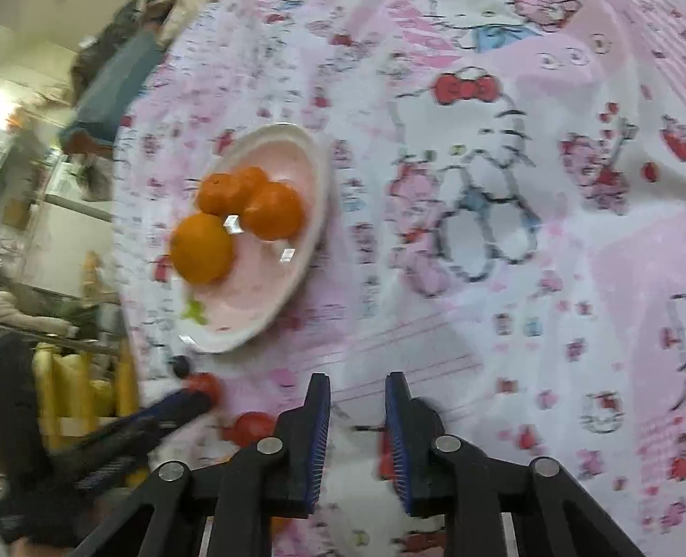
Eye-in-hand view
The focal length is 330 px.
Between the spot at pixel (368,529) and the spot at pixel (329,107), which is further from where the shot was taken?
The spot at pixel (329,107) is the farther one.
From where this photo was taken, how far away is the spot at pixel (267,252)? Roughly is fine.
That's 26 cm.
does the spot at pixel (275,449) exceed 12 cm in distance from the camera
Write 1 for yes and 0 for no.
0
